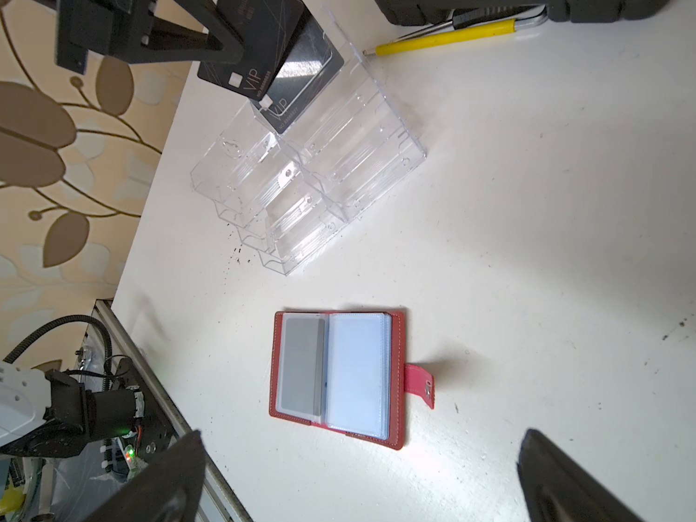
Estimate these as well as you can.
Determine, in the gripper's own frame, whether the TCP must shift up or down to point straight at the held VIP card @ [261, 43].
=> Up.
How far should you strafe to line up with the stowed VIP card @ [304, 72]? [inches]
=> 1.8 in left.
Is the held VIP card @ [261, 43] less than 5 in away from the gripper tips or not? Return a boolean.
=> False
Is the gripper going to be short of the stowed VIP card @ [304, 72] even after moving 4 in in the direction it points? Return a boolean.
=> True
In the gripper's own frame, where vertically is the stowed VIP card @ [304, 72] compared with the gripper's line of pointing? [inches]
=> 4.4 in up.
